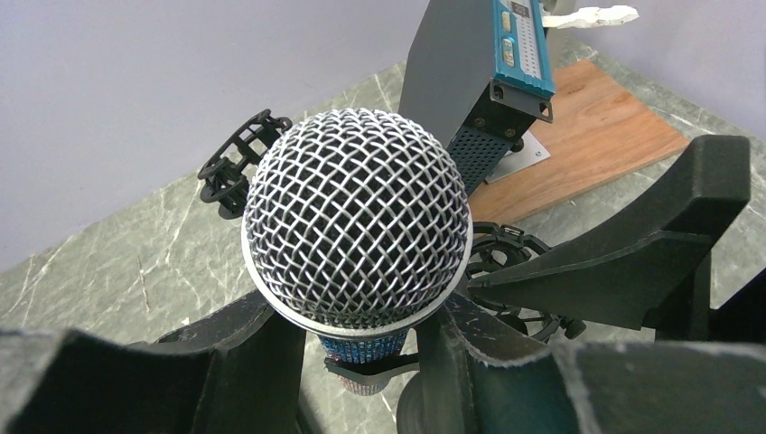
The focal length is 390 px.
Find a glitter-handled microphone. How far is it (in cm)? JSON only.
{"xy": [358, 235], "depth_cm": 8.0}
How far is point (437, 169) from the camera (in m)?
0.088
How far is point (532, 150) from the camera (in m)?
0.552
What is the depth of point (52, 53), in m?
0.475
